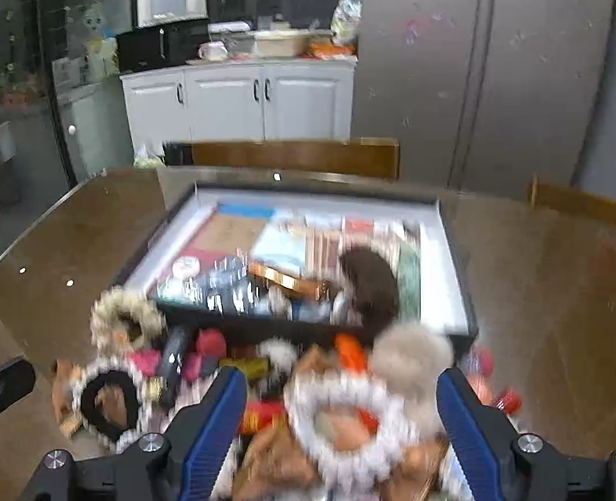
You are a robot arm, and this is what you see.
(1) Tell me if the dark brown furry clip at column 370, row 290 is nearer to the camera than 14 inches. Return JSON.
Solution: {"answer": true}
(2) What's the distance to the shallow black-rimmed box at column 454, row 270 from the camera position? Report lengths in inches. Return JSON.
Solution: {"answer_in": 12.4}
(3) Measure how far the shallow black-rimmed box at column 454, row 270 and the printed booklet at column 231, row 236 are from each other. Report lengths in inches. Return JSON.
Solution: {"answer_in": 9.4}
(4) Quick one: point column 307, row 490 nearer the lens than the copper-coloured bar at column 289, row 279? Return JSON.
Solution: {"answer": true}
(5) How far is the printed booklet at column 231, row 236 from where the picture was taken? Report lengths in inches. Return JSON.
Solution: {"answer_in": 15.5}
